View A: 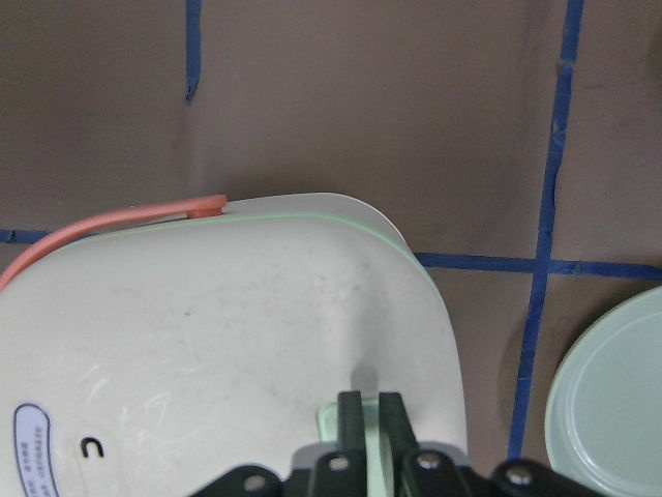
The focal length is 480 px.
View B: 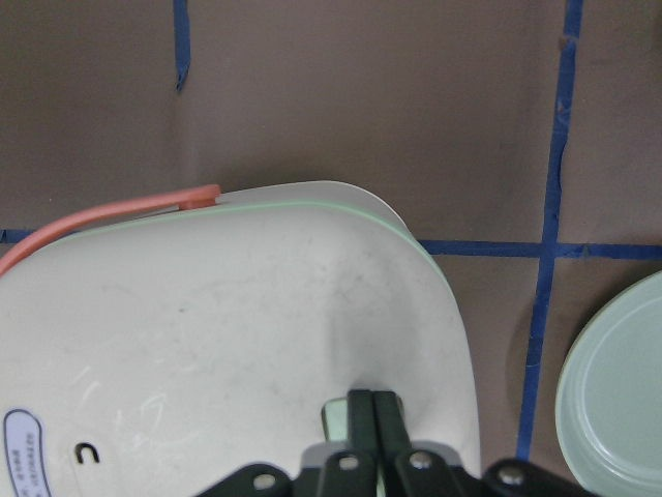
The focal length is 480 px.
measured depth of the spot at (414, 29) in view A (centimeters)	30.7
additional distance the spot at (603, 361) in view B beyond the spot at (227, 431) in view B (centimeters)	17.7
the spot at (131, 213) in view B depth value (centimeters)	19.3
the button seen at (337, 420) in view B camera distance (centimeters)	14.5
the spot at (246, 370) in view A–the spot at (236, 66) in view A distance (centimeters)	23.1
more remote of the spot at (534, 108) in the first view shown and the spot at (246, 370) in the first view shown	spot at (534, 108) in the first view shown
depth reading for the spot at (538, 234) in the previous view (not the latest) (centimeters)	32.8
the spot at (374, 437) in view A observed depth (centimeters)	15.5
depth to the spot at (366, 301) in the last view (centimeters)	14.1
